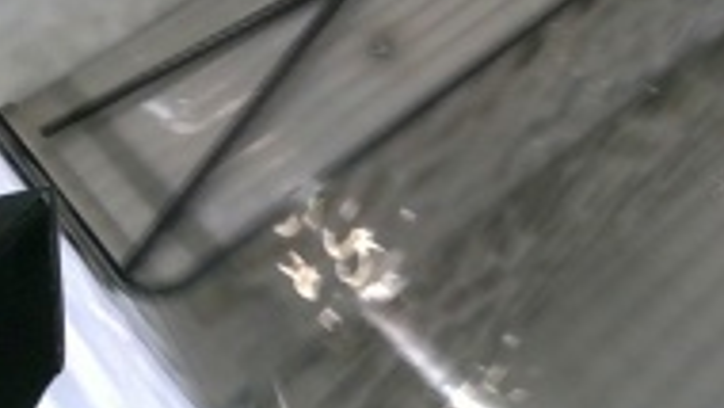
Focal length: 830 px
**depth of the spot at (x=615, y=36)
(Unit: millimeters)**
234 mm

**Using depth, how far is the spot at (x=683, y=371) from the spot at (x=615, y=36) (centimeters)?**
9.3 cm

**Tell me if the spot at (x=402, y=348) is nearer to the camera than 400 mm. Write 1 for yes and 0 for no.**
1

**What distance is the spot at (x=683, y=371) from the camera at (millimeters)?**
227 mm

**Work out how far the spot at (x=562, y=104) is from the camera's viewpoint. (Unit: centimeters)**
23.9 cm

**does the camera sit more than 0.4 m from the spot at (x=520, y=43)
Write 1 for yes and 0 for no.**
0

